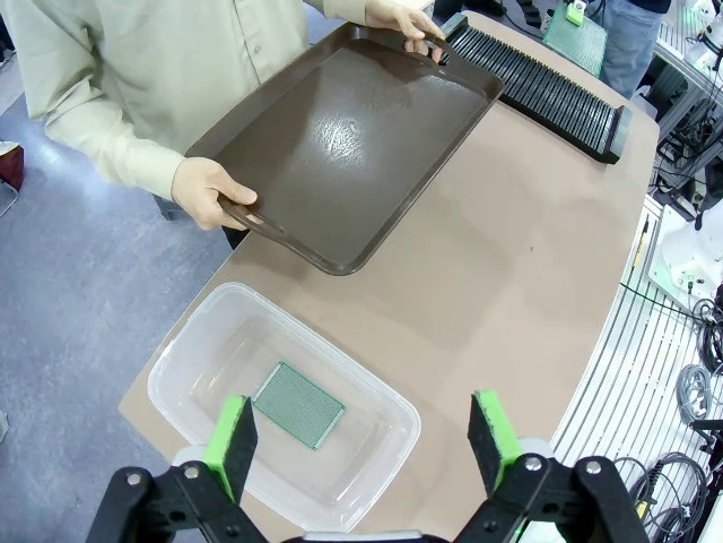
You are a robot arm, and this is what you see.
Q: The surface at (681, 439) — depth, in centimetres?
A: Approximately 68.2 centimetres.
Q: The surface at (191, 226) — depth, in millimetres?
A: That's 1598 millimetres.
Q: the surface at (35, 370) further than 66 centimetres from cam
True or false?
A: True.
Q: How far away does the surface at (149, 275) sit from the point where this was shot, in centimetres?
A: Maybe 152.4 centimetres.
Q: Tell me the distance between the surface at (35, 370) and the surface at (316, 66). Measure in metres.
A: approx 1.746 metres
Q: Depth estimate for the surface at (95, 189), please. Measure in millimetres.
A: It's about 1646 millimetres away.
